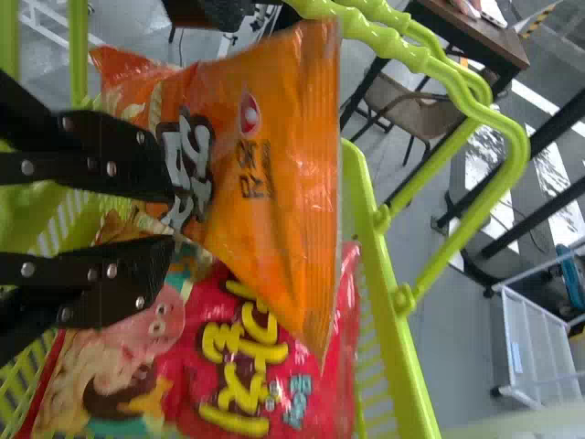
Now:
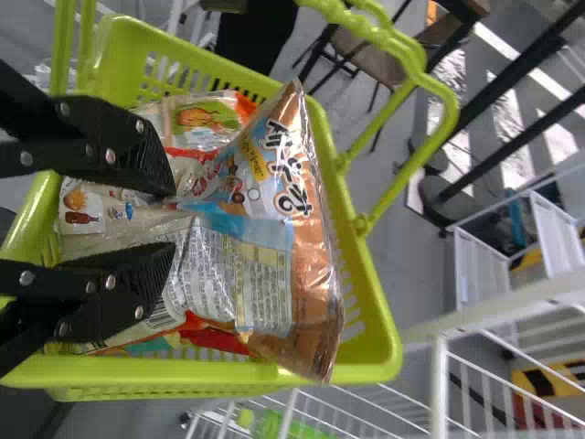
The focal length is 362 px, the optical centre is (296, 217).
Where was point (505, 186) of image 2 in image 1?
[556, 242]
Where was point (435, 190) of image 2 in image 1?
[477, 246]
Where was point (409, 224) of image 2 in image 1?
[450, 283]
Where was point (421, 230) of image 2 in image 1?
[464, 290]
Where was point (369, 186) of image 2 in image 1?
[406, 241]
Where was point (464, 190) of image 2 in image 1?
[510, 246]
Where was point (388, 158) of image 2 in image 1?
[425, 212]
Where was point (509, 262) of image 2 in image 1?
[567, 327]
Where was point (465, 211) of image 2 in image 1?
[512, 269]
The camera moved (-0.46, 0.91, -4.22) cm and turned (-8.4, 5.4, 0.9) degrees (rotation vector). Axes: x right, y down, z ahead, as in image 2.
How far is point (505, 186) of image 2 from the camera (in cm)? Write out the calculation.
Same point in image 1: (556, 242)
Lens distortion: small
Without the rotation = (556, 242) rotated by (8.4, -5.4, -0.9) degrees = (508, 185)
Disparity in x = 508 − 505 = 3 px, too small to triangulate
Depth by eye ≈ 257.4 cm
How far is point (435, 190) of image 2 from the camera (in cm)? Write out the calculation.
Same point in image 1: (477, 246)
Lens distortion: small
Without the rotation = (477, 246) rotated by (8.4, -5.4, -0.9) degrees = (436, 190)
Disparity in x = 436 − 435 = 1 px, too small to triangulate
Depth by eye ≈ 204.7 cm
